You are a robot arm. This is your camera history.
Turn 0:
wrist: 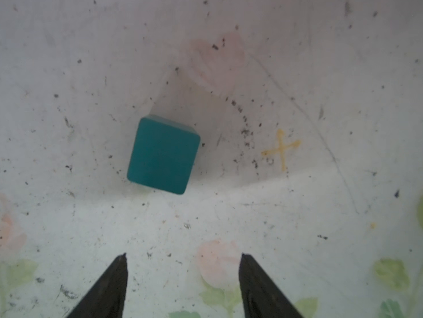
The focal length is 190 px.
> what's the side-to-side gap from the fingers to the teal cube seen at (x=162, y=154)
9 mm left
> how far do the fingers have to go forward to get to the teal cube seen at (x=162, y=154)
23 mm
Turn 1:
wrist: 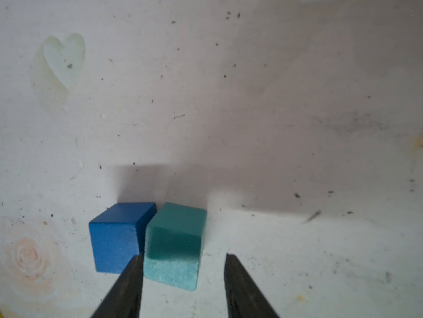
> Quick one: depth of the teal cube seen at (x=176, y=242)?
97 mm
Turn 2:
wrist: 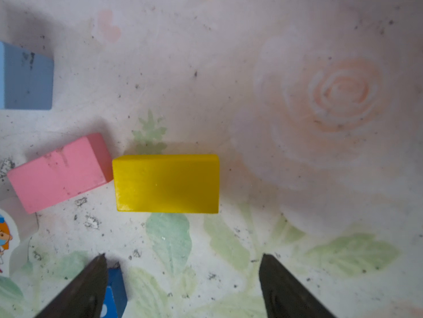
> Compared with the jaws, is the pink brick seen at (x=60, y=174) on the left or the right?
Left
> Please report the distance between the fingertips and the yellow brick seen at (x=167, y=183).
40 mm
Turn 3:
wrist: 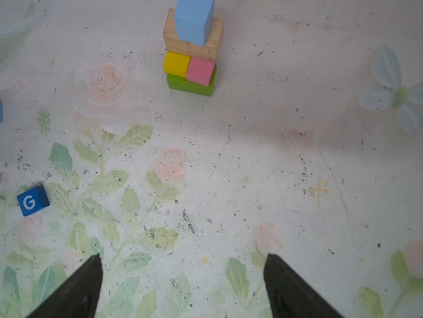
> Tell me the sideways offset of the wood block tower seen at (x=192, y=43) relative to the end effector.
12 mm right
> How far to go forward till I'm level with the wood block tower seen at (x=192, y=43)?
166 mm
